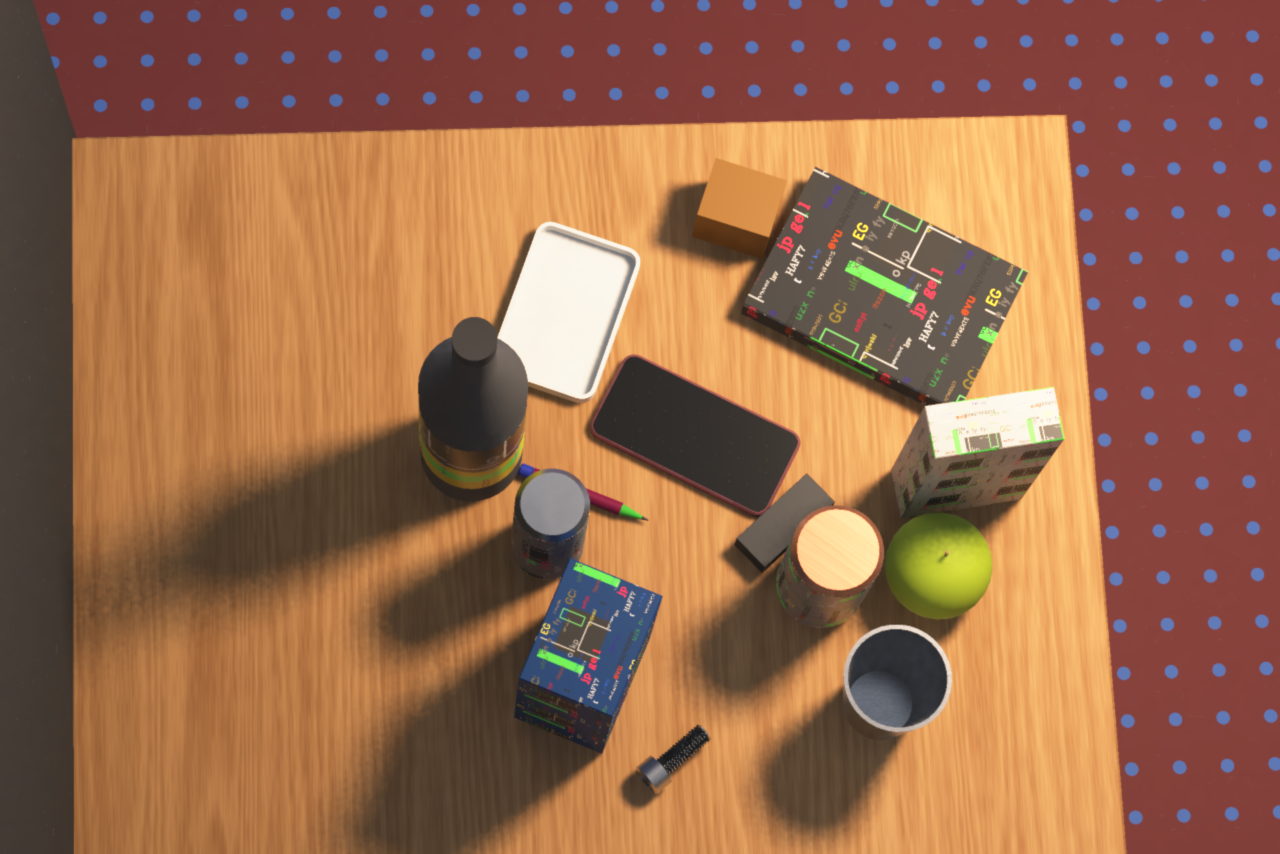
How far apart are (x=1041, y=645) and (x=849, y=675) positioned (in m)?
0.168

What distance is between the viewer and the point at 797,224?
8.253ft

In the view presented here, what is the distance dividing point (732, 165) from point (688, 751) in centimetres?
43.8

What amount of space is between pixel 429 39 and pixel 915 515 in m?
1.025

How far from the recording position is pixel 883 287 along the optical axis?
2507 mm

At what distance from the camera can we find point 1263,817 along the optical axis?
3158 millimetres

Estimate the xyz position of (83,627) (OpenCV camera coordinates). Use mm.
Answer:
(-405, 146, 2432)

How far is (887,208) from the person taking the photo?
2.523 meters

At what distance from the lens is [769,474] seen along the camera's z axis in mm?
2482

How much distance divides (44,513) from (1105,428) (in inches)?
51.26

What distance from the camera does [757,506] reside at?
2.475 metres

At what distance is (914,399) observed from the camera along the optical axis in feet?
8.233

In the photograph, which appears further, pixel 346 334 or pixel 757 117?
pixel 757 117

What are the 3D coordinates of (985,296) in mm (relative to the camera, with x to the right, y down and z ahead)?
(259, -98, 2509)

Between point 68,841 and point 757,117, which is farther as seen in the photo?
point 757,117

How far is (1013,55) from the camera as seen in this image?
3340 mm
